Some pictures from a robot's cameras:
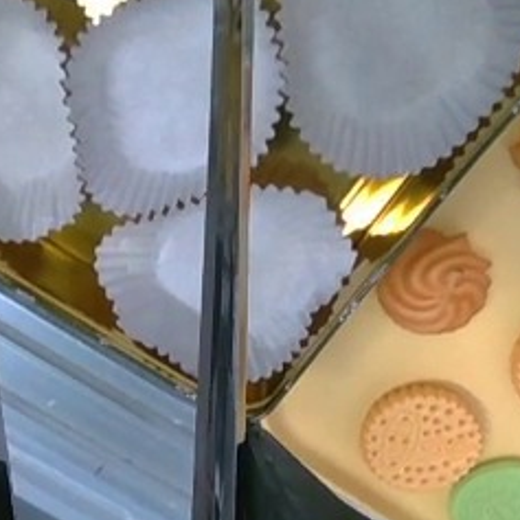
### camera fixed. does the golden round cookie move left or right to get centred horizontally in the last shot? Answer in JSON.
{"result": "left"}

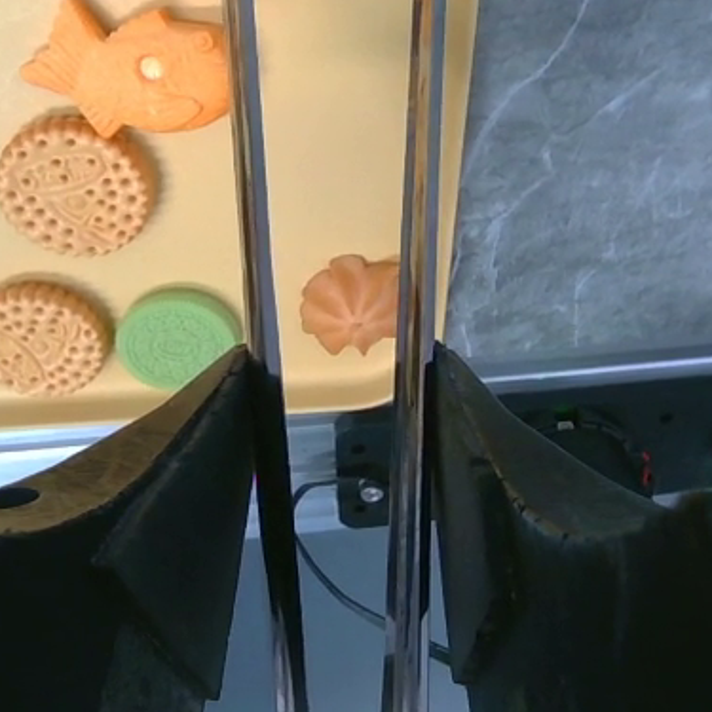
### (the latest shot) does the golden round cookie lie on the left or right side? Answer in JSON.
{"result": "left"}

